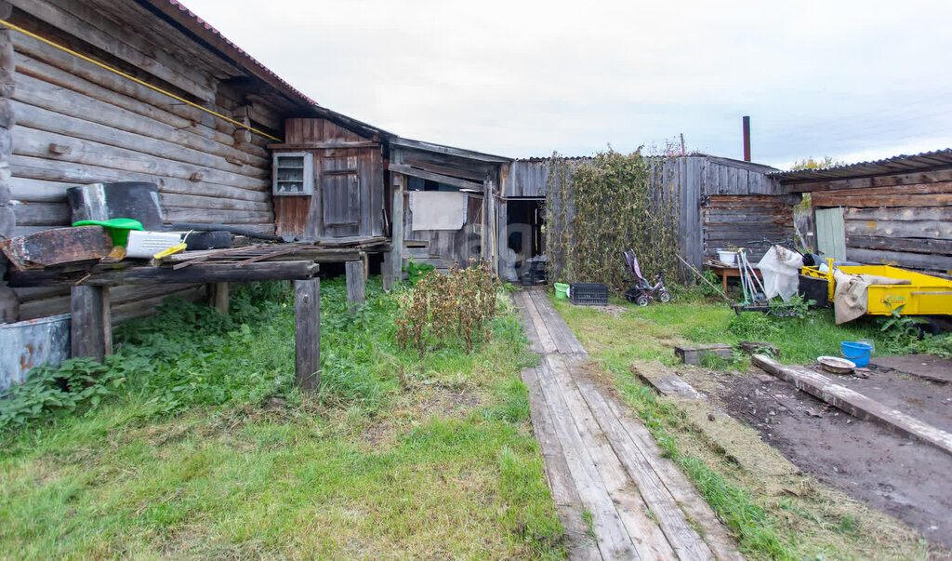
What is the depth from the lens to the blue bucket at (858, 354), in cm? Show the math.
Edge pixels: (841, 349), (872, 349)
True size parallel to the image plane ≈ 36.3 cm
Apparent size = 872 - 841 = 31 px
Focal length ≈ 460 px
Distance from the camera = focal length · true size / apparent size = 460 · 36.3 / 31 = 538.6 cm
